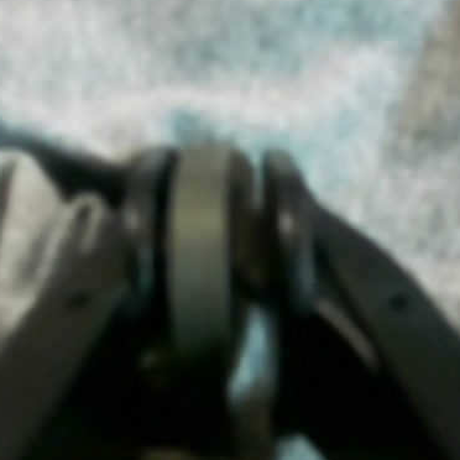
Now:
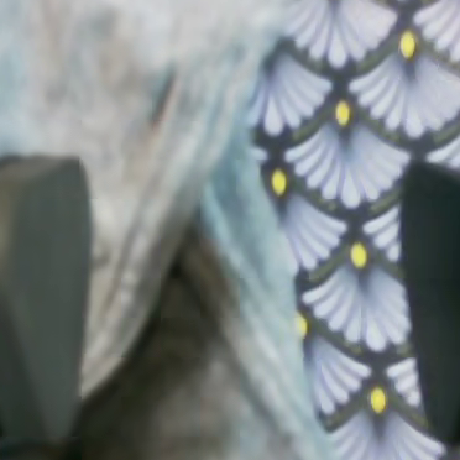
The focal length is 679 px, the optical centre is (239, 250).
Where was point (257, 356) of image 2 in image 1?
out of view
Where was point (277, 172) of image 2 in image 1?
out of view
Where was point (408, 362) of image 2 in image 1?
out of view
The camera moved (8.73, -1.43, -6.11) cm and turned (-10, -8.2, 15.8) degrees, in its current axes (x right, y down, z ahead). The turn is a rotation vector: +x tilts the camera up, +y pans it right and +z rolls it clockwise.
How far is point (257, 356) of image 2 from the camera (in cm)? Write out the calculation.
Match in image 1: out of view, so can't triangulate
Estimated depth ≈ 16.8 cm
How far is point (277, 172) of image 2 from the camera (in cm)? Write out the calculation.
Match in image 1: out of view, so can't triangulate
Estimated depth ≈ 19.1 cm
